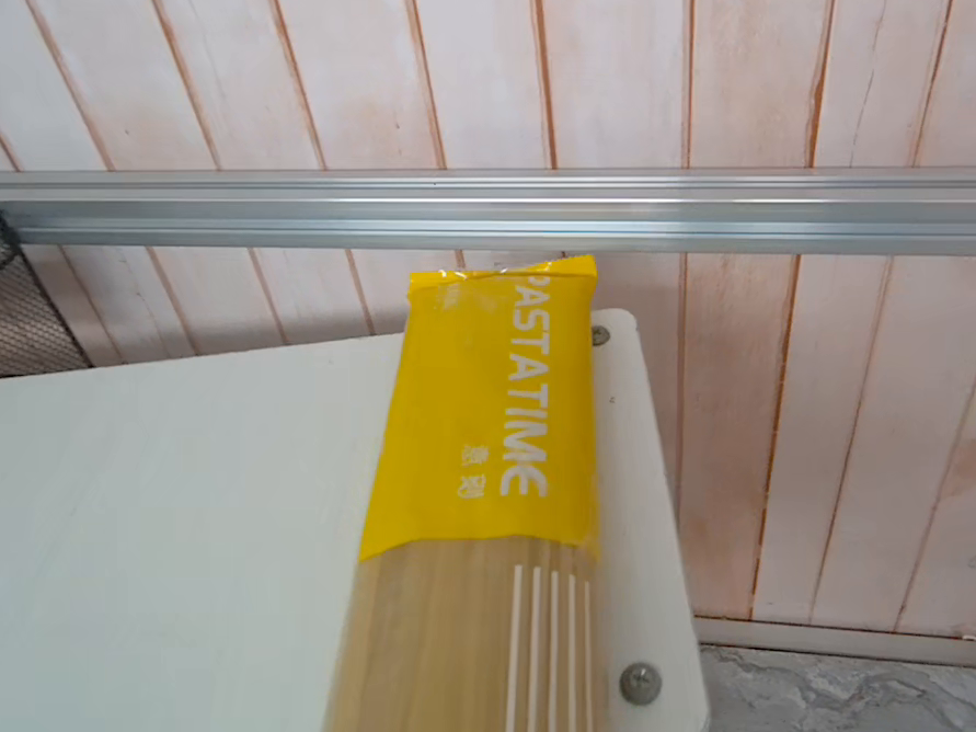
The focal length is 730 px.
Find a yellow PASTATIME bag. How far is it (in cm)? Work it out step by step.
Location: (489, 441)
Opposite edges: (391, 408), (593, 408)
Apparent span = 593 - 391 = 202 px
Real span ≈ 7.8 cm
Depth = focal length · real span / apparent span = 730 · 7.8 / 202 = 28.2 cm
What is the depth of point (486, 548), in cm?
22.8
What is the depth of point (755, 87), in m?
0.374
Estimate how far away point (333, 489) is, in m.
0.292
